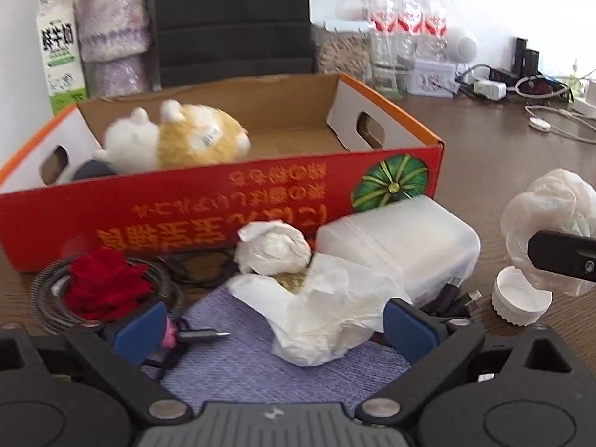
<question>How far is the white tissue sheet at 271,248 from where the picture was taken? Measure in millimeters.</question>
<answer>Roughly 202 millimeters.</answer>
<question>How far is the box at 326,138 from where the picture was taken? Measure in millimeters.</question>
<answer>Roughly 424 millimeters.</answer>
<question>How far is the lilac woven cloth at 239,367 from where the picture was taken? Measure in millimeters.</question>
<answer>Roughly 175 millimeters.</answer>
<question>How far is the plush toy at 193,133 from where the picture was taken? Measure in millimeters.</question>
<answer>Roughly 209 millimeters.</answer>
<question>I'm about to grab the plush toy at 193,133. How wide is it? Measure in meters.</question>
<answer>Roughly 0.041 meters.</answer>
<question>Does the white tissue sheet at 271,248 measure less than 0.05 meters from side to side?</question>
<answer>Yes.</answer>
